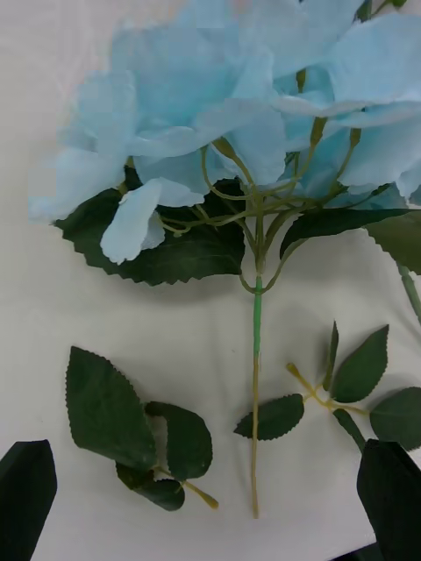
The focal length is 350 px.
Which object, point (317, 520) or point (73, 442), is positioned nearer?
point (73, 442)

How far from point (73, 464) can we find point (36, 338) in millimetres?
77

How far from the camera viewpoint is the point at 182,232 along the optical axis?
150mm

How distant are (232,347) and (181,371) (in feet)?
0.109

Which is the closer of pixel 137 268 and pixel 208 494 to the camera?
pixel 137 268

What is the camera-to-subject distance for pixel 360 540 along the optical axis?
0.265 meters

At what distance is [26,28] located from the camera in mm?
150

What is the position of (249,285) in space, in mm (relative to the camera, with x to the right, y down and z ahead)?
(24, 3, 200)

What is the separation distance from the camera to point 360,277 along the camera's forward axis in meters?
0.219

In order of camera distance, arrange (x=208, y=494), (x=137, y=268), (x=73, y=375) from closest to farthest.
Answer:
(x=137, y=268), (x=73, y=375), (x=208, y=494)

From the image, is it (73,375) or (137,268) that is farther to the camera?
(73,375)

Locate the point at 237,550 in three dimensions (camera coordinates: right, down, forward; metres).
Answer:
(0.020, 0.188, 0.236)

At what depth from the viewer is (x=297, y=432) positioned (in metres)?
0.229

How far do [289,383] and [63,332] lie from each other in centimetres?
14.0

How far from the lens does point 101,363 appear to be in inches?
7.22

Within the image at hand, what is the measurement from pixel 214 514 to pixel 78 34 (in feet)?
0.931

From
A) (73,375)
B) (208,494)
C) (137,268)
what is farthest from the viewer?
(208,494)

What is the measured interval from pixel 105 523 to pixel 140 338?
0.389ft

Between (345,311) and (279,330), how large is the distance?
4.7 centimetres

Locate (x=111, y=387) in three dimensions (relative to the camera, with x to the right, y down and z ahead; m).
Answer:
(-0.052, 0.057, 0.183)

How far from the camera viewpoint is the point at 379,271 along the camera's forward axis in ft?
0.728

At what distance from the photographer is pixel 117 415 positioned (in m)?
0.184

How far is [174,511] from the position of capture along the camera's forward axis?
0.216m
